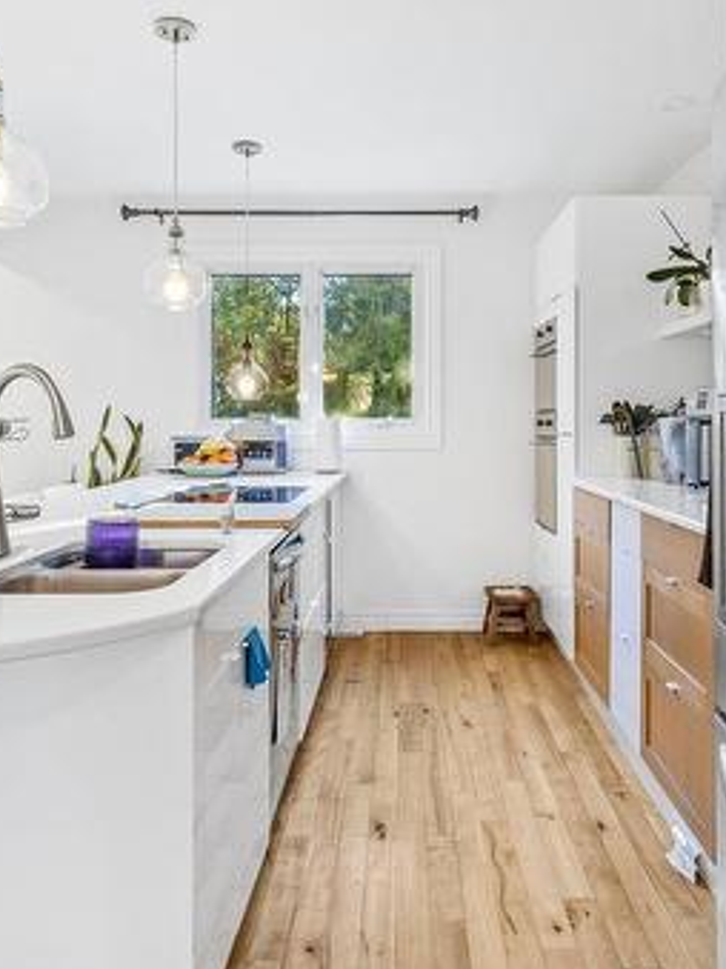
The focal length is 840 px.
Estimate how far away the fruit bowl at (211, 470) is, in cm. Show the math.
Edge pixels: (176, 468), (238, 472)
True span ≈ 30.2 cm
Apparent span = sqrt((238 - 176)^2 + (472 - 468)^2) = 62 px
Depth = focal length * true span / apparent span = 840 * 30.2 / 62 = 409.2 cm
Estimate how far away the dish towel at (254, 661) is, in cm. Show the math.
Edge pixels: (255, 627), (257, 688)
True span ≈ 13.3 cm
Apparent span = sqrt((257 - 255)^2 + (688 - 627)^2) = 61 px
Depth = focal length * true span / apparent span = 840 * 13.3 / 61 = 183.1 cm
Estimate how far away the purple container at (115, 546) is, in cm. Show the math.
Edge pixels: (84, 543), (139, 543)
True span ≈ 12.2 cm
Apparent span = 139 - 84 = 55 px
Depth = focal length * true span / apparent span = 840 * 12.2 / 55 = 186.3 cm
